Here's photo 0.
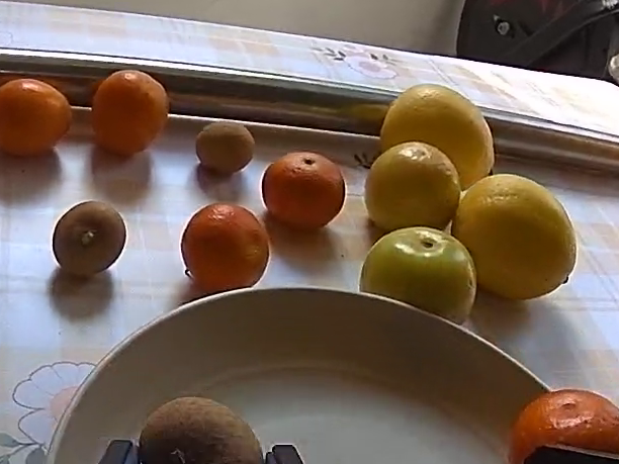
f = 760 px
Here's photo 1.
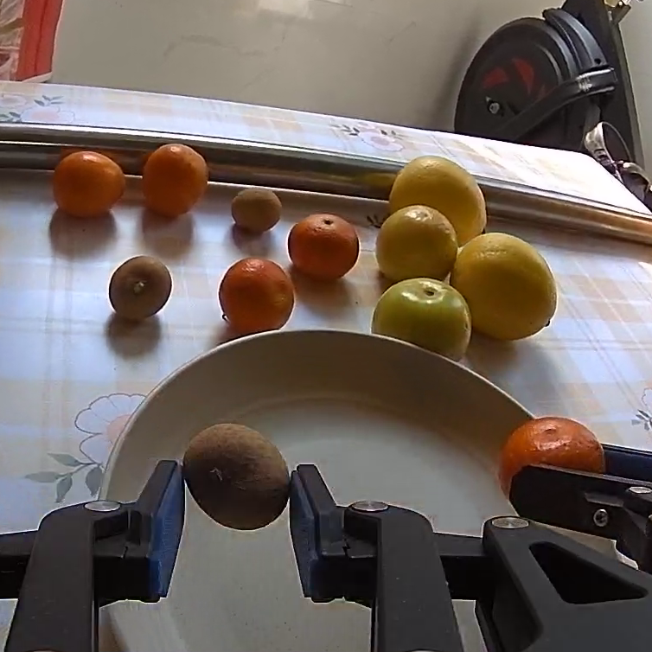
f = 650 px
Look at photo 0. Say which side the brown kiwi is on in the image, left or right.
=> left
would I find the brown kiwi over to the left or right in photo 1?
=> left
